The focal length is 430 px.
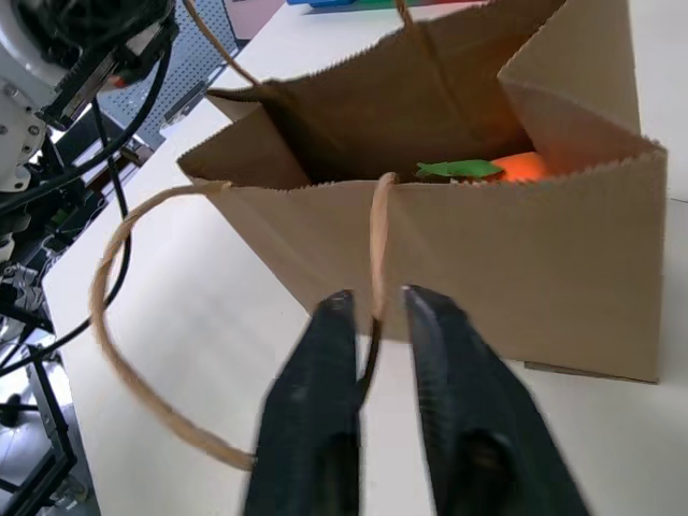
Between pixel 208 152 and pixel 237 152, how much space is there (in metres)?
0.020

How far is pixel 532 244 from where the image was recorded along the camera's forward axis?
13.2cm

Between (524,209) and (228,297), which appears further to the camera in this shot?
(228,297)

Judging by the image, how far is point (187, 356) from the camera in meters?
0.350

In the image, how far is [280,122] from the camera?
10.76 inches

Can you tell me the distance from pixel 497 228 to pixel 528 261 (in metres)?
0.018

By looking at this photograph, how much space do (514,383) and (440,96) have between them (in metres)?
0.200

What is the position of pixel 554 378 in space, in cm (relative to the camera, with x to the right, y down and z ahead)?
(10.0, 5.6, 19.6)

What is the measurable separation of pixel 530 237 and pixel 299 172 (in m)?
0.190

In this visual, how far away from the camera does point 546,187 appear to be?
111 millimetres

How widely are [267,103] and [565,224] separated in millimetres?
199

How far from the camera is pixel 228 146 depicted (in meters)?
0.239

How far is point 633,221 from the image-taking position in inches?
4.34

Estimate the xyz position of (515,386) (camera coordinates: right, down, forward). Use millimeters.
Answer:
(28, 21, 67)

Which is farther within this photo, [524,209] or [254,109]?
[254,109]

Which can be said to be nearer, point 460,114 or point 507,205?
point 507,205

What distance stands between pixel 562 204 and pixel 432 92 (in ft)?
0.463

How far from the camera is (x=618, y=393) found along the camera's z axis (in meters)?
0.181

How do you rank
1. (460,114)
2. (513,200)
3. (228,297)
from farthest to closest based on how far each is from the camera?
(228,297) → (460,114) → (513,200)

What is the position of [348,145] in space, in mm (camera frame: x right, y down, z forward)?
(6, -74, 278)

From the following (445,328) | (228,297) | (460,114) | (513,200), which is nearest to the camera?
(445,328)

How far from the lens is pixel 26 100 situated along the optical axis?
0.225 meters

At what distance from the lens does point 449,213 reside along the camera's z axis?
0.135 meters
